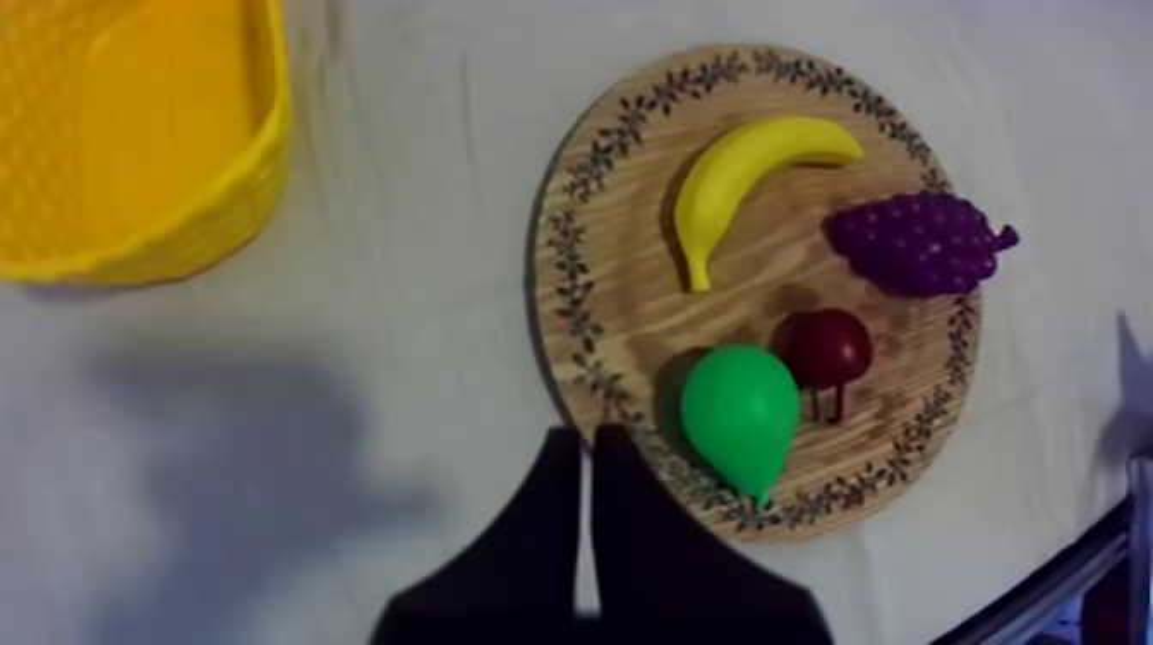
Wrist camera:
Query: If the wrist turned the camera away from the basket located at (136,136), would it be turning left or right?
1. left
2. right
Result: 2.
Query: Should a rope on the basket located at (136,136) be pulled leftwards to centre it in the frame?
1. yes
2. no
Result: 2.
